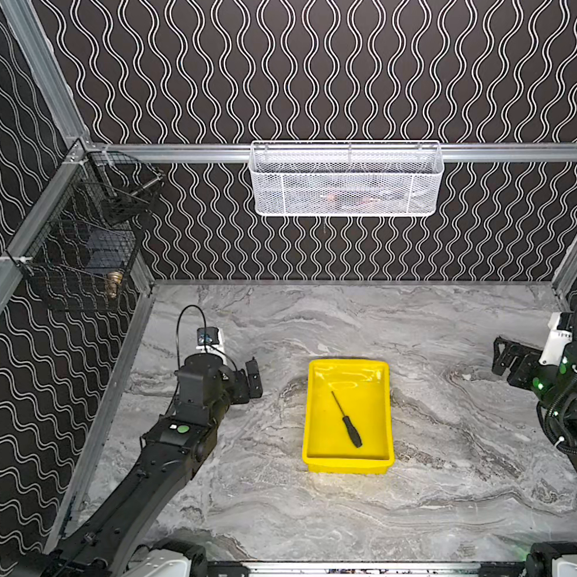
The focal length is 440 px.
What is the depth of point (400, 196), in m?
0.981
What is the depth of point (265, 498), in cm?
86.1
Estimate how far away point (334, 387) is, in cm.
103.5
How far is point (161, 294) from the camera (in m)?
1.215
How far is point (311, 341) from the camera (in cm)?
110.8
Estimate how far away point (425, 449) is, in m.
0.926
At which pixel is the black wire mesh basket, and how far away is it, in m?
(81, 238), 0.961 m
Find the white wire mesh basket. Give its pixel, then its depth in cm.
(412, 185), 87.8 cm
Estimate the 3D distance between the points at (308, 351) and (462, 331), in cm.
40.2
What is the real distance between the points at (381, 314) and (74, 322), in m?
0.725
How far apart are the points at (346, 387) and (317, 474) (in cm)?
22.0
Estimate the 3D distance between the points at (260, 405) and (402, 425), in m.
0.323
